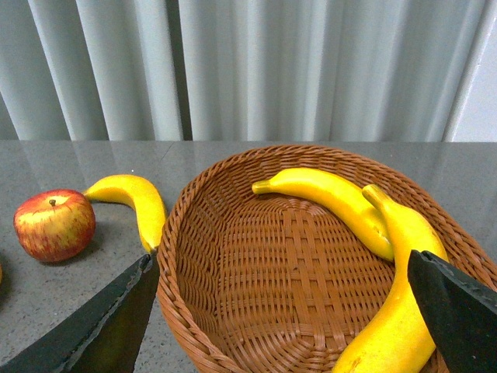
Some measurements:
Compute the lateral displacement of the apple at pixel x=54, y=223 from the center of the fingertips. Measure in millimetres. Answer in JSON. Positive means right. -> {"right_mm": -200}
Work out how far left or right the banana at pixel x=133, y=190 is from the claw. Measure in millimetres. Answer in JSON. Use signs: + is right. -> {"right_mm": -154}
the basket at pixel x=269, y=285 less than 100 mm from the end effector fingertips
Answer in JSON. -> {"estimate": false}
